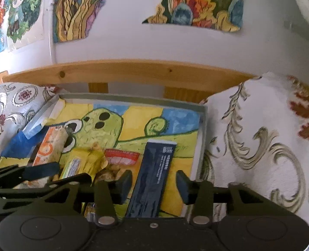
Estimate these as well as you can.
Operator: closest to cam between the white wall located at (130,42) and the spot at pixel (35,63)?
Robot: the white wall located at (130,42)
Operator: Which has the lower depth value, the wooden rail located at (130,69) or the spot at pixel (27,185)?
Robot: the spot at pixel (27,185)
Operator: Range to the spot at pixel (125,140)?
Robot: 25.9 centimetres
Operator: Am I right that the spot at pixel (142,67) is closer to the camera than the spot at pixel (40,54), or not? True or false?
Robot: true
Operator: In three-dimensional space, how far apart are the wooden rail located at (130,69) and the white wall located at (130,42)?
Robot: 9.5 centimetres
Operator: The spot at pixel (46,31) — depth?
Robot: 36.7 centimetres
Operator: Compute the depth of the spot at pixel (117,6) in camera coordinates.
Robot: 32.1 centimetres
